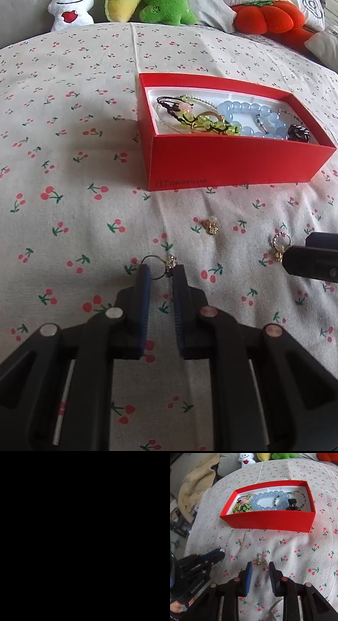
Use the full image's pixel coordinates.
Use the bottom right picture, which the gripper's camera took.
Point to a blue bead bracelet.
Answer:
[266,496]

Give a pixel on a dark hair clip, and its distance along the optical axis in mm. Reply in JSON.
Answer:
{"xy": [292, 504], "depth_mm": 106}

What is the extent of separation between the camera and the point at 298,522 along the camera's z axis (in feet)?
0.346

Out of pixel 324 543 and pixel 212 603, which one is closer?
pixel 212 603

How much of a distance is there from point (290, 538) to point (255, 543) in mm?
66

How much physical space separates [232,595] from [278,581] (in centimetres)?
4.7

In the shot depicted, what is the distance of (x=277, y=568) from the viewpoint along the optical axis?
0.118 m

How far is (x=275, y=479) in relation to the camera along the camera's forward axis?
8.59 inches

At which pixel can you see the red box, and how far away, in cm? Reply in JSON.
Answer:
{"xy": [268, 520], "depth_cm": 12.7}

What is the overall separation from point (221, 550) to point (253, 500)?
0.422 ft

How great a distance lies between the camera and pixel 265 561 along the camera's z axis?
132 millimetres

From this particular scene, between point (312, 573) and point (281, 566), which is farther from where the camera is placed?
point (281, 566)

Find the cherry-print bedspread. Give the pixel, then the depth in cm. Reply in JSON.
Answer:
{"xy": [325, 556], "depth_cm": 8.5}

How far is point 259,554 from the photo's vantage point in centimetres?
14.3

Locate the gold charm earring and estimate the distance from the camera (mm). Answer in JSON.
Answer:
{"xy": [260, 559], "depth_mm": 137}

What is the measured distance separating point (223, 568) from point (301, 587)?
15.8 cm

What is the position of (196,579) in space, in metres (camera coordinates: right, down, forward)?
(-0.089, 0.060, 0.084)

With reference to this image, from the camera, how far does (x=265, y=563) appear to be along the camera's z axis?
0.131m

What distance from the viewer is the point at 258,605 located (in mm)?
98

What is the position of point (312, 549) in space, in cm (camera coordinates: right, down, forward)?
(9.3, 1.8, 10.2)

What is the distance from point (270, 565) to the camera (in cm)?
10.2

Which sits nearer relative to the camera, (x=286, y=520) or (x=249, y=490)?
(x=286, y=520)
